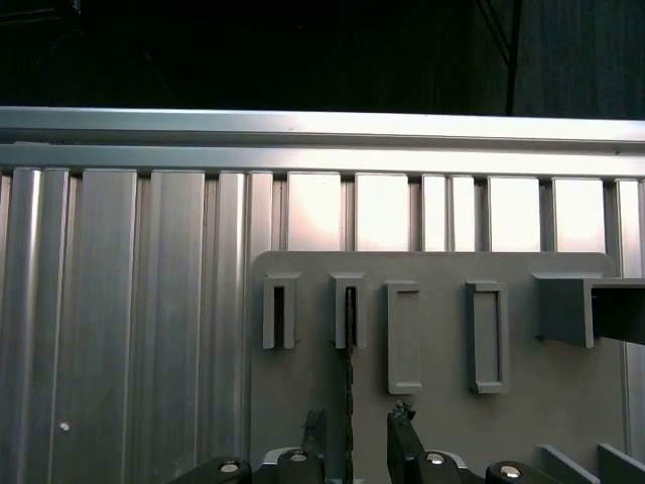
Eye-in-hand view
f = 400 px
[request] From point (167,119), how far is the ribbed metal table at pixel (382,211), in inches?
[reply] 5.4 in
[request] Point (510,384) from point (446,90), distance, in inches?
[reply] 39.1 in
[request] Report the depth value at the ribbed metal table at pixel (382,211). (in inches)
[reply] 9.2 in
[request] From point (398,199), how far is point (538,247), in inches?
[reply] 3.5 in
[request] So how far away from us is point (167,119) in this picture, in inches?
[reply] 9.1 in
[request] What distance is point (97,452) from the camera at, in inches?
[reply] 8.7 in
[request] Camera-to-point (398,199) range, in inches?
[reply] 9.3 in
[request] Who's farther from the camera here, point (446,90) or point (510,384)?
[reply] Point (446,90)
